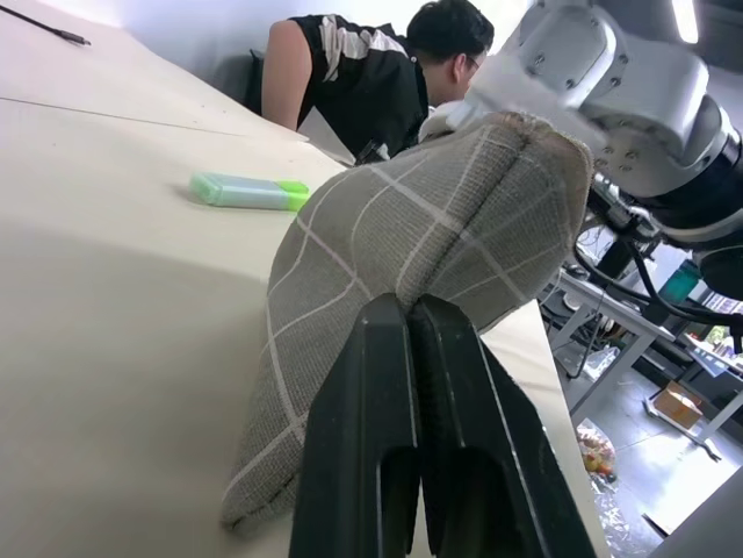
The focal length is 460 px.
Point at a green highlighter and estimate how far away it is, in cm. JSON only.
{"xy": [221, 191], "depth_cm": 29.8}
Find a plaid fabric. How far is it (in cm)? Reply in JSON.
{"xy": [468, 220], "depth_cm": 9.8}
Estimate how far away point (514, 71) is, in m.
0.19
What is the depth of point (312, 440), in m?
0.06
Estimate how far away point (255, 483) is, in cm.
10.4
